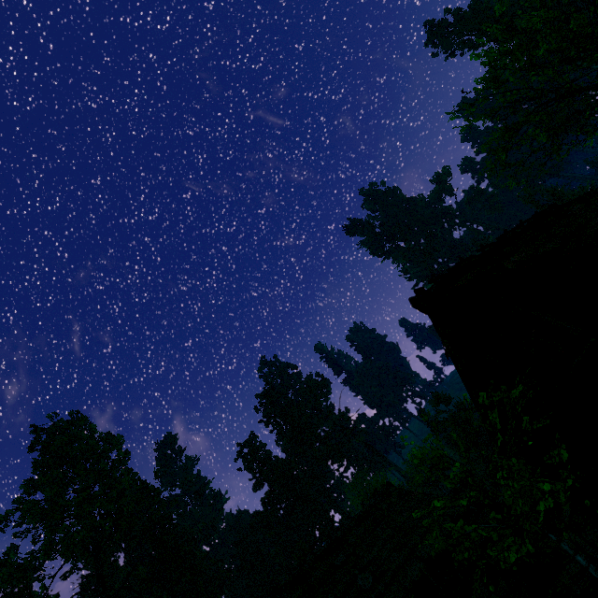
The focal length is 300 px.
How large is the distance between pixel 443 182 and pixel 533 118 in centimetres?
6883

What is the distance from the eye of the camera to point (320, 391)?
69.9 metres

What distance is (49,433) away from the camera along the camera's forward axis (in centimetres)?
5094

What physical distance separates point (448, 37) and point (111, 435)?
10467cm

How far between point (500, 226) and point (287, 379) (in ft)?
212

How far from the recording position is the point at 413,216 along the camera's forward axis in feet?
256

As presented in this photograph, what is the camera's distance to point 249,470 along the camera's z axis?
58.8 meters

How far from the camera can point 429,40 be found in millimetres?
68438

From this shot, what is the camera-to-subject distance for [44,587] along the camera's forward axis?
3366 cm

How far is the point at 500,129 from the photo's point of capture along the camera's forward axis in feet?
52.6

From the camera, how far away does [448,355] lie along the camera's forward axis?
405 inches

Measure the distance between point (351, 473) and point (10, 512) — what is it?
5969cm

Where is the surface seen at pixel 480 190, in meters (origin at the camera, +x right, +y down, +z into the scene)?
(43.57, -26.10, 71.69)

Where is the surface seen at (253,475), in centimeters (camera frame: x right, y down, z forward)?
(-903, 3510, 5959)

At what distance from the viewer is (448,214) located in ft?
260

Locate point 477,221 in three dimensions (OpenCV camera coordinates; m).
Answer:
(44.85, -19.32, 74.94)

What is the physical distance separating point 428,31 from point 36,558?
113231mm
